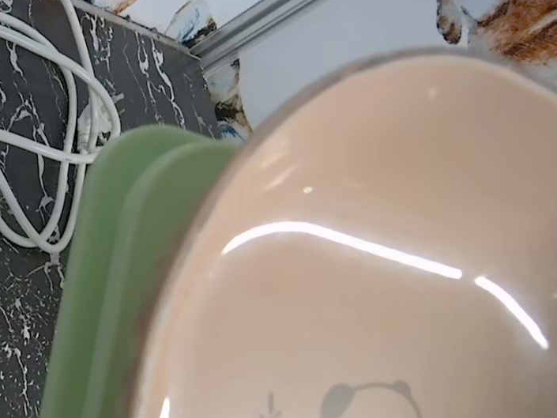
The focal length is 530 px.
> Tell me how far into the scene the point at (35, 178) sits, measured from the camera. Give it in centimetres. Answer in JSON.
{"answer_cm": 42.8}
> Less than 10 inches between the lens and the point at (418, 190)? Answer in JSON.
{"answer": true}
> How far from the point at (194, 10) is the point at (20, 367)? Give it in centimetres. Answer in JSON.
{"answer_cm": 53.9}
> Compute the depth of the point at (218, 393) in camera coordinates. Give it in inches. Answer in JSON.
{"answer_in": 4.1}
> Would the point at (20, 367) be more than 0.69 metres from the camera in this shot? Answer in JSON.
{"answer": false}
